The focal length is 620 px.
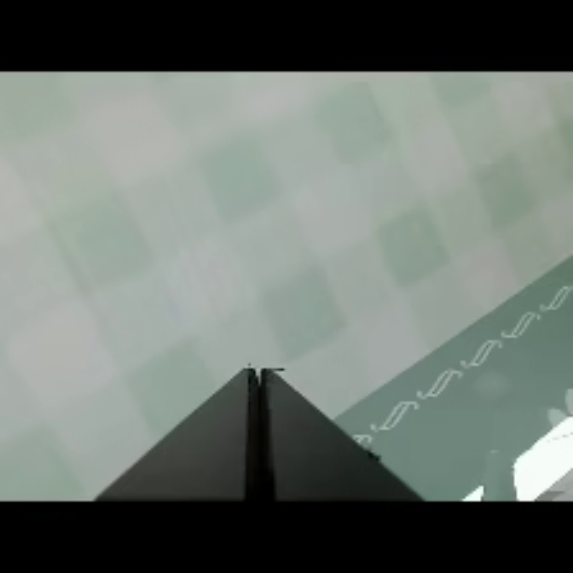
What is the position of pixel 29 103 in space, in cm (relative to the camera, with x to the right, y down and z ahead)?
(-10.7, -8.7, 27.7)

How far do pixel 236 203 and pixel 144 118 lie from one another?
60 mm

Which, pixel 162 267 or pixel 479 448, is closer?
pixel 162 267

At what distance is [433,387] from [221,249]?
0.15m

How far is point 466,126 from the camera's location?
1.192 ft

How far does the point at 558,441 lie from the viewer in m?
0.38

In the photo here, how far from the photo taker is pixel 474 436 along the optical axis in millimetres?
359

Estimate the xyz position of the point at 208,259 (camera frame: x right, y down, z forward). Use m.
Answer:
(-0.029, -0.018, 0.305)

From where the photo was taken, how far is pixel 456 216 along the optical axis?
0.36m

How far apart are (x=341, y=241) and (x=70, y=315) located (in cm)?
14.5

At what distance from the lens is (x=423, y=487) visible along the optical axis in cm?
34.5

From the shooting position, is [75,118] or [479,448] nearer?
[75,118]

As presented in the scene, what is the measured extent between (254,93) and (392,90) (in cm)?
8.3

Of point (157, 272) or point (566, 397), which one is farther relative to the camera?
point (566, 397)

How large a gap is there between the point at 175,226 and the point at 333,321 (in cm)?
9.8

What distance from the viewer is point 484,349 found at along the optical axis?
1.194 ft

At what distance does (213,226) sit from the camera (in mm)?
306

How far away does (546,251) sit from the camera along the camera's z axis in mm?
383

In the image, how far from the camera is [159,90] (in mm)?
298

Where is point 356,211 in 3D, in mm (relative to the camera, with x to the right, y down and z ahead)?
(49, -47, 336)

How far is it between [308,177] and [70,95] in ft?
0.41
